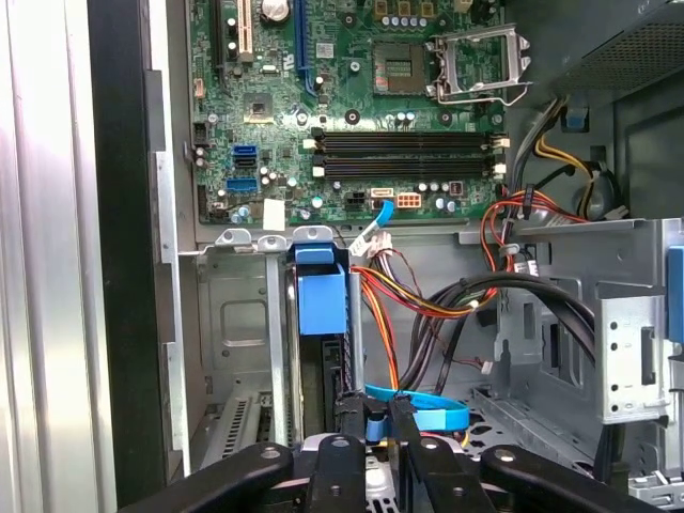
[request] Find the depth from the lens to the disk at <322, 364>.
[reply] Somewhere near 7.7 inches.
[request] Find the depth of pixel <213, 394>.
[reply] Somewhere near 13.3 inches.
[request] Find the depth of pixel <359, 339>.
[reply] Somewhere near 8.0 inches.
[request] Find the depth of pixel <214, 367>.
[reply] Somewhere near 13.3 inches.
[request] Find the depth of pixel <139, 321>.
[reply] Somewhere near 6.5 inches.
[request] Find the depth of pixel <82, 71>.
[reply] Somewhere near 12.7 inches.
